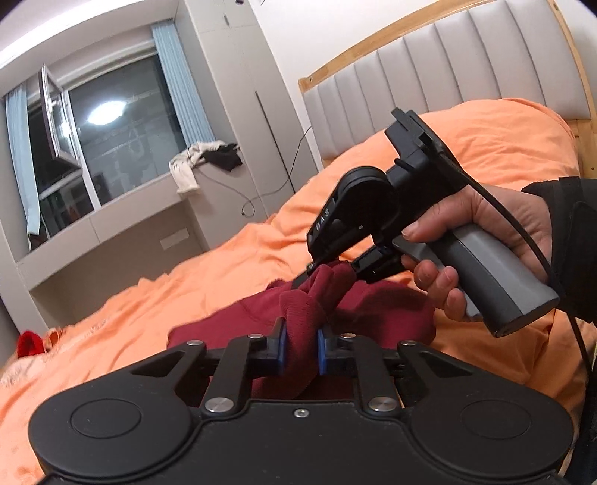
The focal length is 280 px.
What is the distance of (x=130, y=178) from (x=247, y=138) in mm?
1237

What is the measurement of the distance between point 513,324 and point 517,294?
0.061 feet

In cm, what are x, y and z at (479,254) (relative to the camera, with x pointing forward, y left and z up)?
(16.0, -11.8, 0.1)

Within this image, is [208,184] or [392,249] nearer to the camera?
[392,249]

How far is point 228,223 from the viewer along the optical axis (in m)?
1.865

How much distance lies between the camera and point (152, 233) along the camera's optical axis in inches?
81.29

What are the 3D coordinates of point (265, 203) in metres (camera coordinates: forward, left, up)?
(1.984, 0.270, 0.384)

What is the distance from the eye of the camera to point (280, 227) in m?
0.703

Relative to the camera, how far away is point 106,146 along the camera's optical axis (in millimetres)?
1967

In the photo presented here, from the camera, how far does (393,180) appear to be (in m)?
0.205

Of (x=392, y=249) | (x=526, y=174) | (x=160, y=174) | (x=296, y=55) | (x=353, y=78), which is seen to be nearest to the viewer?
(x=392, y=249)

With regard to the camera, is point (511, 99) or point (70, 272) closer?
point (511, 99)

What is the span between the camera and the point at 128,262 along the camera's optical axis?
6.520ft

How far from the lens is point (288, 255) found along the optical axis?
496 millimetres

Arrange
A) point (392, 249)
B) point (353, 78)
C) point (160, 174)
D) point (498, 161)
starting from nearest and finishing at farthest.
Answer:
point (392, 249) < point (498, 161) < point (353, 78) < point (160, 174)

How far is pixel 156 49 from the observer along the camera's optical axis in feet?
6.054

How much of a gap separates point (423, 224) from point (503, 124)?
0.536 meters

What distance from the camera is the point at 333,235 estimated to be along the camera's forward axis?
0.796 ft

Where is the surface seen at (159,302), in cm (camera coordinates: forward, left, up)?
(57.7, 33.1, -10.6)

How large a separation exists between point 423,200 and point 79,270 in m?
2.486

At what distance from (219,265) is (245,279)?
166 millimetres

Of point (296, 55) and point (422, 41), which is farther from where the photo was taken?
point (296, 55)

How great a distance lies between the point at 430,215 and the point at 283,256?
1.112ft
